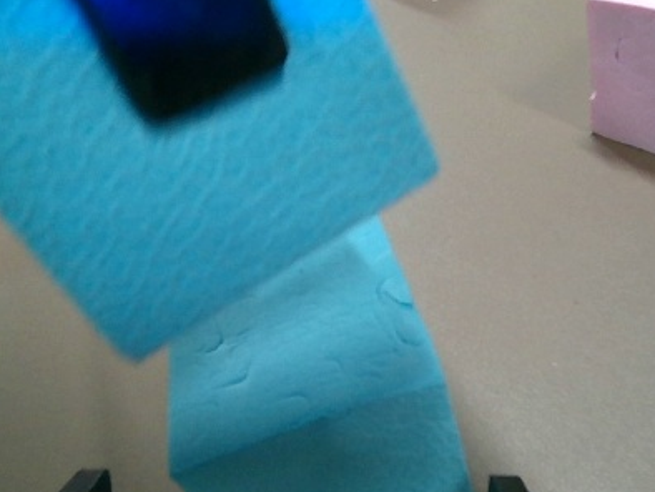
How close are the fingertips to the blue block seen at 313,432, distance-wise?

35 millimeters

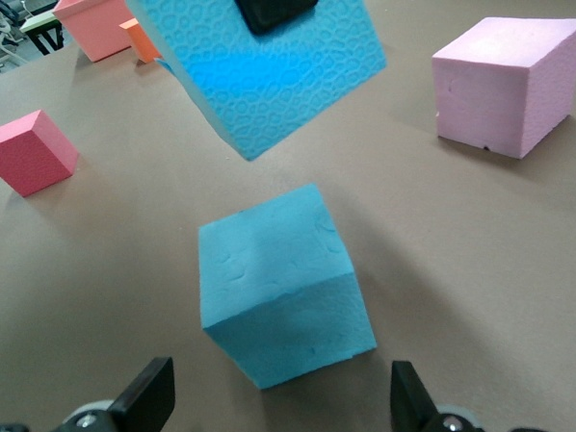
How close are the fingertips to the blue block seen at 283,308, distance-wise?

36 millimeters

